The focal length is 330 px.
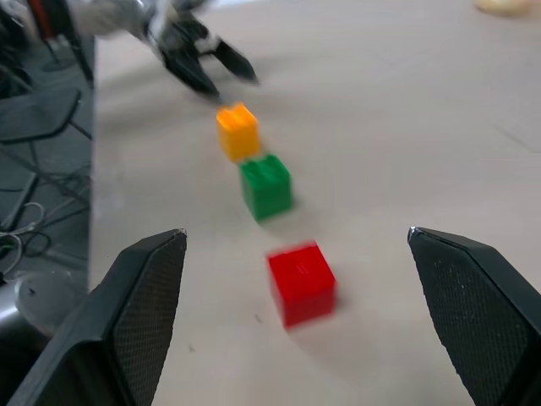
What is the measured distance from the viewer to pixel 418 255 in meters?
0.094

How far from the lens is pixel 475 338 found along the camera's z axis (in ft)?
0.232

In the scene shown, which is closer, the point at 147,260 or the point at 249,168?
the point at 147,260

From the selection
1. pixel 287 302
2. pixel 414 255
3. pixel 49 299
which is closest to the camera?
pixel 414 255

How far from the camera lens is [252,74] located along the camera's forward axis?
1.328 feet

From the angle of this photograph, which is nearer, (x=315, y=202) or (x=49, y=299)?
(x=315, y=202)

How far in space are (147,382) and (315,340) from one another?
12.9 centimetres

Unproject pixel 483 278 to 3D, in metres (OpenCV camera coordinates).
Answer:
(0.044, 0.016, 0.068)

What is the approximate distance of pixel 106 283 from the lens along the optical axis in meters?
0.066

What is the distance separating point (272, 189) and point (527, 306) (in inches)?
7.07

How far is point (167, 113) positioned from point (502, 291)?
14.71 inches

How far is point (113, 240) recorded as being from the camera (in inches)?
9.89

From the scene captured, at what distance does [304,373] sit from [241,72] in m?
0.340

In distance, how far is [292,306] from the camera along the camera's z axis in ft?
0.549

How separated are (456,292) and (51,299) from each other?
41.1cm

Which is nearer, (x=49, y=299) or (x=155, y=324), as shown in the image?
(x=155, y=324)

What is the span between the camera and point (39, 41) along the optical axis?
1.119 feet

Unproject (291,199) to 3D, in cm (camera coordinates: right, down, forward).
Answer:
(1.7, -0.2, 24.6)

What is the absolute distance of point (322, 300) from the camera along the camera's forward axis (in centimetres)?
17.0

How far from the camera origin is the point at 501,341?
0.207 feet

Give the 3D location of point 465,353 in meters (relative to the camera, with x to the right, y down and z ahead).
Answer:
(0.044, 0.034, 0.074)

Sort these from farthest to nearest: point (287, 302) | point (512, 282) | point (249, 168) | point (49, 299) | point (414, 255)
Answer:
point (49, 299) → point (249, 168) → point (287, 302) → point (414, 255) → point (512, 282)

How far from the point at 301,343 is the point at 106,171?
0.242 m
